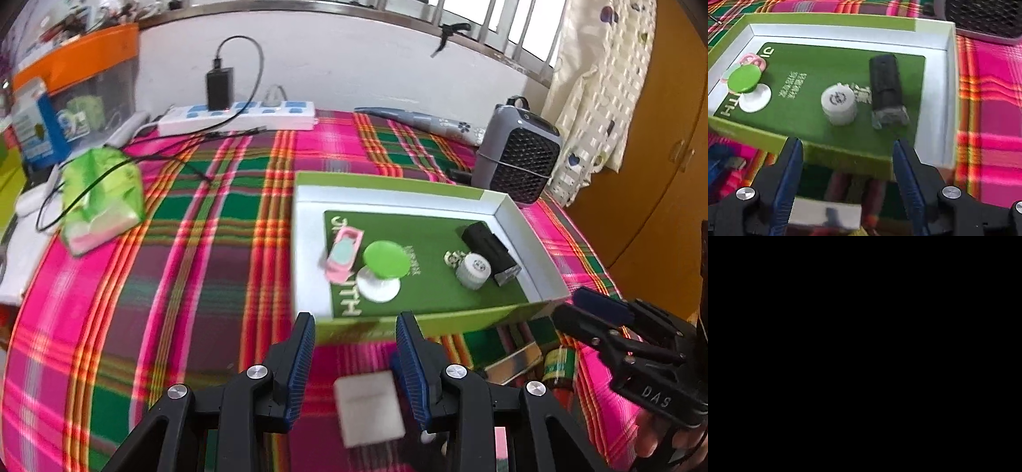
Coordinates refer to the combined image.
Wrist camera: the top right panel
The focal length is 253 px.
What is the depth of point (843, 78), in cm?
23.4
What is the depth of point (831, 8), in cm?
32.0
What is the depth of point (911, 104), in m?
0.20
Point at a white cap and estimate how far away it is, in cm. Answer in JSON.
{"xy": [840, 104], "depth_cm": 19.1}
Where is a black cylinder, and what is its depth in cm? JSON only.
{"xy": [886, 88], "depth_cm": 19.1}
